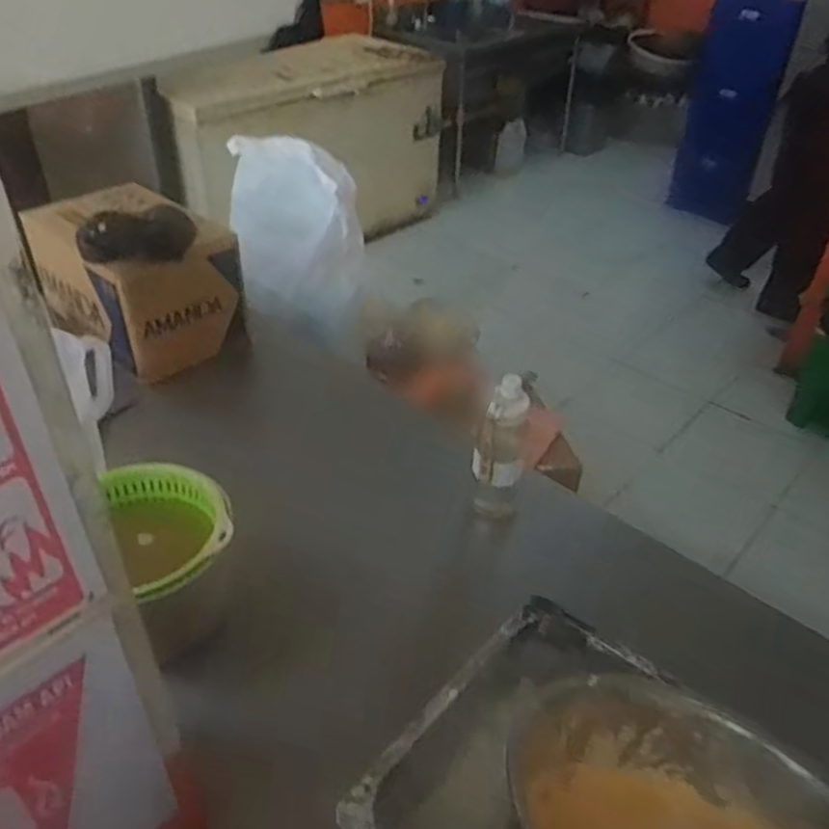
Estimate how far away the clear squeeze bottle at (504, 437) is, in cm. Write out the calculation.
Endpoints: (506, 373), (492, 517)
Physical span ≈ 21.5 cm
Span in the image = √((506 - 492)² + (517 - 373)²) = 145 px
Focal length ≈ 730 px
Depth = focal length × physical span / span in the image = 730 × 21.5 / 145 = 108.2 cm
